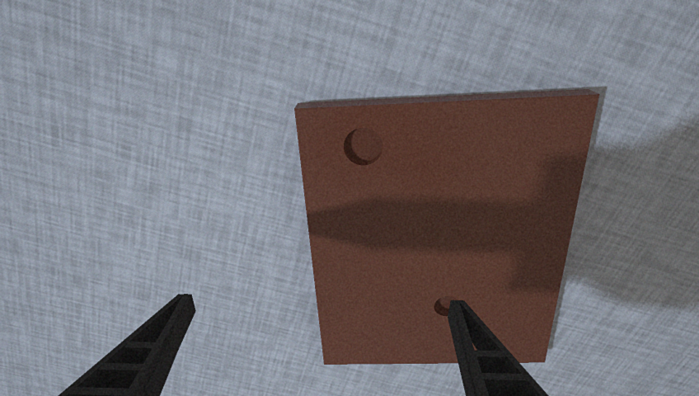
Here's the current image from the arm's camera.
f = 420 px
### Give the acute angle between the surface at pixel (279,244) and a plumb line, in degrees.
90°.

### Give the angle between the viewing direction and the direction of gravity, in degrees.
26°.

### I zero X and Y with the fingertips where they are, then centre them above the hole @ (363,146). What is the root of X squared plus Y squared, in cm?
3.8 cm.

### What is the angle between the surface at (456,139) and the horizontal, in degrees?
0°.

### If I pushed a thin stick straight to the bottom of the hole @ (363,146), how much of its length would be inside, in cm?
0.4 cm.

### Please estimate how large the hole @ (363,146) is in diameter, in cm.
1.4 cm.

